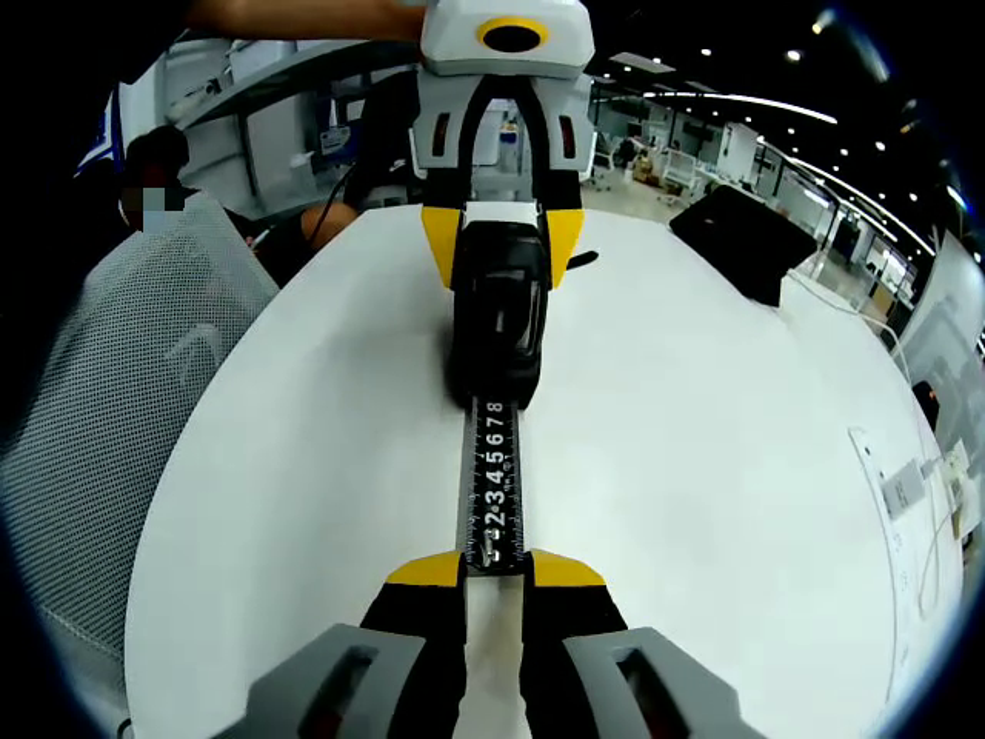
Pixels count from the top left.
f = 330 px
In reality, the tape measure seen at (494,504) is 2.3 centimeters wide.
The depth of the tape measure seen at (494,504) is 13.1 centimeters.
